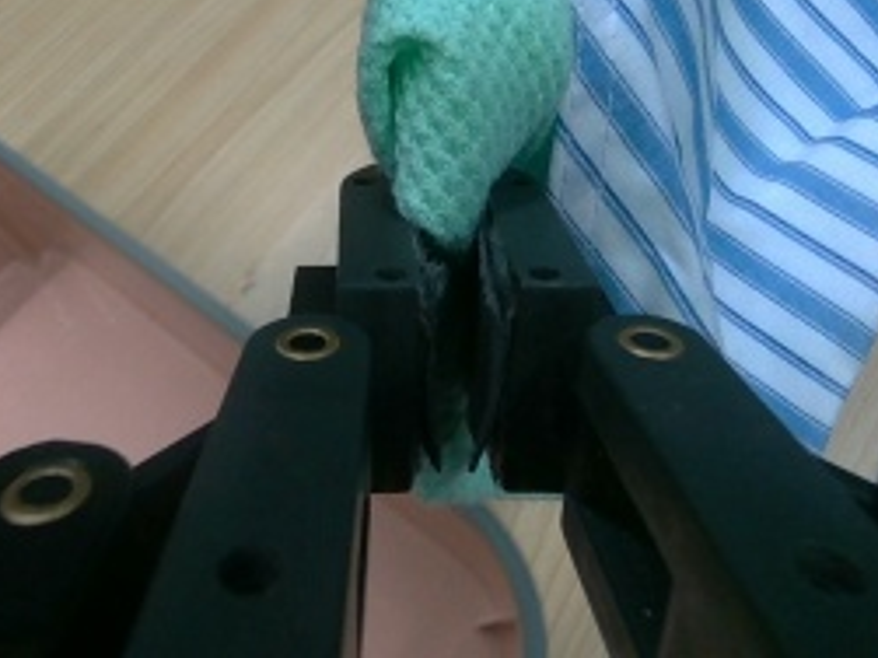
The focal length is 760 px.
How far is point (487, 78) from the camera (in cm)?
8.8
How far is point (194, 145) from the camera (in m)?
0.34
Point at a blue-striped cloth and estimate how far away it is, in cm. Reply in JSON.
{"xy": [827, 78], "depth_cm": 12.1}
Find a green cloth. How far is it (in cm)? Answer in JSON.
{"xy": [466, 33], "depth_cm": 8.7}
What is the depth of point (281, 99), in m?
0.35
